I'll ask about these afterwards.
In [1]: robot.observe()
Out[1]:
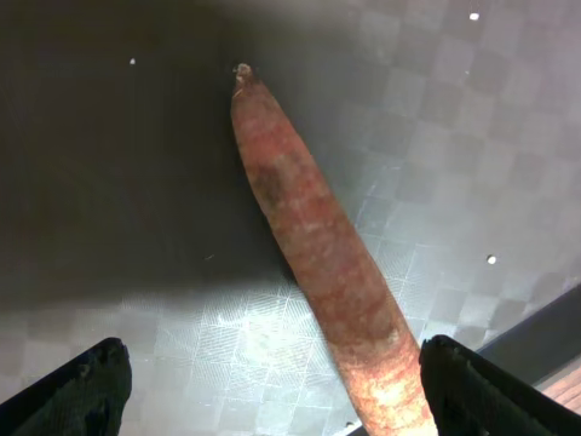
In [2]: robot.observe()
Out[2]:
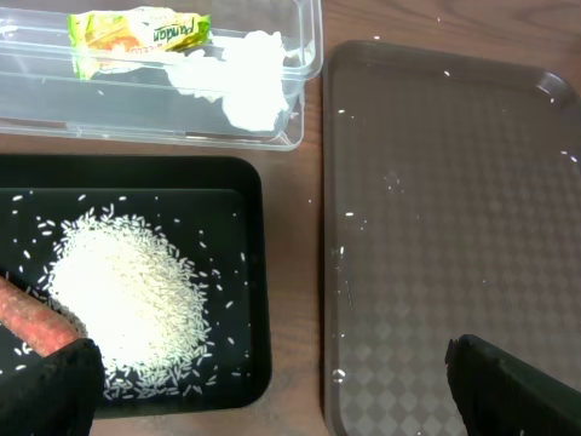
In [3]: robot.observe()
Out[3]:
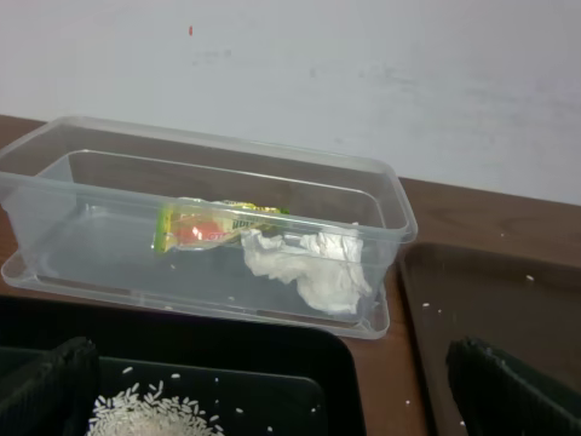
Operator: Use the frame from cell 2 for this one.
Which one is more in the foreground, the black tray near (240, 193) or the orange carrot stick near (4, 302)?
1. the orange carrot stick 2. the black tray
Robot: 1. the orange carrot stick
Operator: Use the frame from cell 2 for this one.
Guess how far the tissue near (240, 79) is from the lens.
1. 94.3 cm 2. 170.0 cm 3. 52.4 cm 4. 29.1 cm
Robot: 4. 29.1 cm
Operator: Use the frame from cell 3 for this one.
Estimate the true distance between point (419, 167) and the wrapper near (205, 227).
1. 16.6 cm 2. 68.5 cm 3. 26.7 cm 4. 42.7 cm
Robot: 4. 42.7 cm
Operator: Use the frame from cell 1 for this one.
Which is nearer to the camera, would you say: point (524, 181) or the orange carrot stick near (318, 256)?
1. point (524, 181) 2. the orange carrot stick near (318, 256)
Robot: 2. the orange carrot stick near (318, 256)
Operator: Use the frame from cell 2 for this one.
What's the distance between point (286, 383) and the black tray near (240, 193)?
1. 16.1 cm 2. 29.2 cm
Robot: 1. 16.1 cm
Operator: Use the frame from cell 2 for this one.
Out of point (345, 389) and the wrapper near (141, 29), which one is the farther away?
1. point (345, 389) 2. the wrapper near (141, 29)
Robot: 2. the wrapper near (141, 29)
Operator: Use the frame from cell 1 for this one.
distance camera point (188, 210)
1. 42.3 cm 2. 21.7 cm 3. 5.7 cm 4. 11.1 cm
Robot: 4. 11.1 cm
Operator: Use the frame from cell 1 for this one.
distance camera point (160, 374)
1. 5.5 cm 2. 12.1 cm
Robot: 2. 12.1 cm
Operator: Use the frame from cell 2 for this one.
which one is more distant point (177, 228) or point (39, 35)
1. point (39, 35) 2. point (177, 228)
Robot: 1. point (39, 35)
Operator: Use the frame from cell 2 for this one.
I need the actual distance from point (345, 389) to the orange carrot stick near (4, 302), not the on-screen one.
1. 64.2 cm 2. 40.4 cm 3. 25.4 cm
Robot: 3. 25.4 cm
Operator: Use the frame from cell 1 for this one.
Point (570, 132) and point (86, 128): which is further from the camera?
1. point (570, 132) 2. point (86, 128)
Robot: 1. point (570, 132)
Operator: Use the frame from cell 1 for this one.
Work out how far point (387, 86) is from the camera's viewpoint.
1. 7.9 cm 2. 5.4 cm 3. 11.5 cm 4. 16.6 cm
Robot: 3. 11.5 cm
